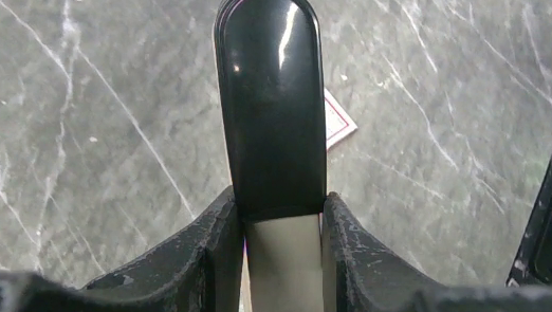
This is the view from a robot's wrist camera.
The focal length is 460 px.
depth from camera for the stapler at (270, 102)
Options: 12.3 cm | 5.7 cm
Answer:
12.3 cm
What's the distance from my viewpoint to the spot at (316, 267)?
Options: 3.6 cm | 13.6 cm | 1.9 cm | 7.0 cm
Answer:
13.6 cm
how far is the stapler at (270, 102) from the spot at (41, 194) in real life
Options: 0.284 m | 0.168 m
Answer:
0.284 m
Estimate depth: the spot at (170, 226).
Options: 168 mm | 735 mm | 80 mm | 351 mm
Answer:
351 mm
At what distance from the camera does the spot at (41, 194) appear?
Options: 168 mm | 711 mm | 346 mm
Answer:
346 mm
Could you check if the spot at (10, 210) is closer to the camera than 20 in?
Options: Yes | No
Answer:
Yes
